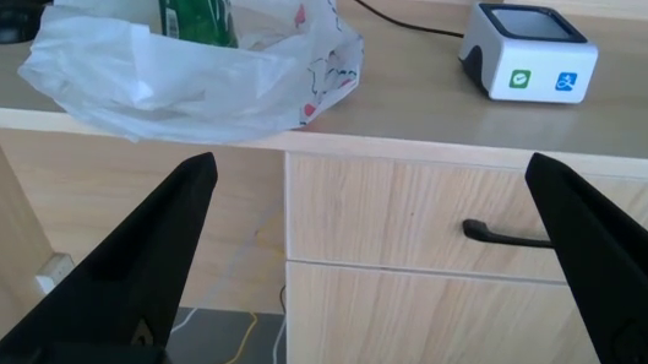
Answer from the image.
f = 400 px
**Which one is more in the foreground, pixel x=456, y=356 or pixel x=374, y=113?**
pixel x=374, y=113

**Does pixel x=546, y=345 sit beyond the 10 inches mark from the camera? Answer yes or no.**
yes

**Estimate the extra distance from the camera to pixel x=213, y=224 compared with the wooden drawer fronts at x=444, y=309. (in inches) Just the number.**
21.9

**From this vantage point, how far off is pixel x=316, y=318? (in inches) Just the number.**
18.6

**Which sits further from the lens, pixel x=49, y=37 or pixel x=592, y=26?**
pixel x=592, y=26

